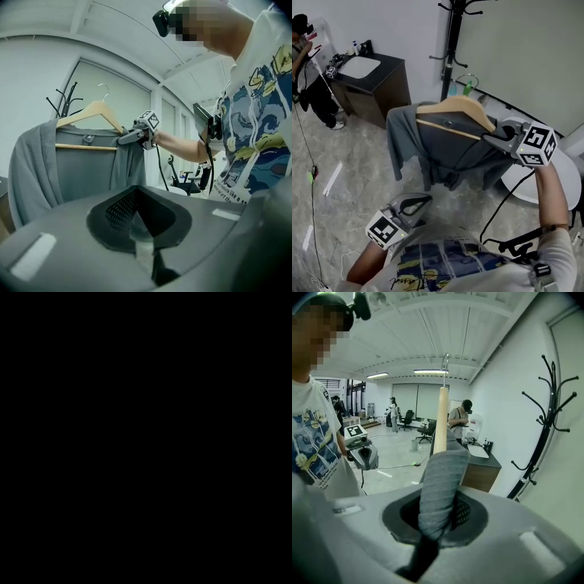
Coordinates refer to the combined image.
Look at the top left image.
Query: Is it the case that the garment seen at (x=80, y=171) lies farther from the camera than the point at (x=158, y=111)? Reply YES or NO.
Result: NO.
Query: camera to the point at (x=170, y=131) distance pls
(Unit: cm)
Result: About 223.3 cm.
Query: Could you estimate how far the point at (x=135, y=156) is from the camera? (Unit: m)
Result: About 0.365 m.
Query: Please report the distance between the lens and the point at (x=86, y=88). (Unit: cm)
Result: About 91.3 cm.
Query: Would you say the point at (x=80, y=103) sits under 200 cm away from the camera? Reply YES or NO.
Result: YES.
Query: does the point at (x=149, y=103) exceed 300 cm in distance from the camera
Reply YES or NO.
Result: NO.
